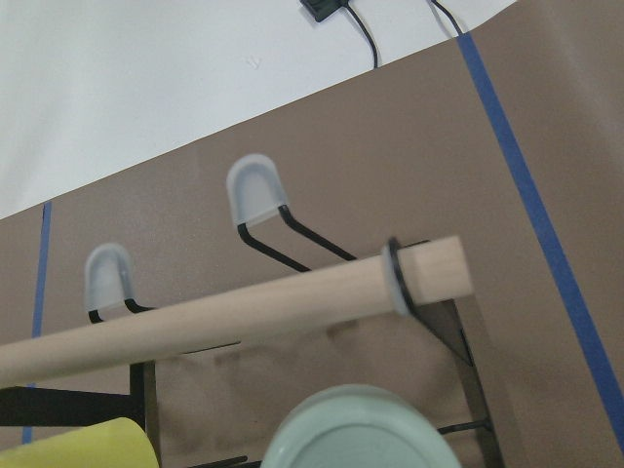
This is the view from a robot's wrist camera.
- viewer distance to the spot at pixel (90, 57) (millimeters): 682
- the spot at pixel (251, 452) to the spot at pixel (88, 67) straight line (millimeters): 623
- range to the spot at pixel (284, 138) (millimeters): 362
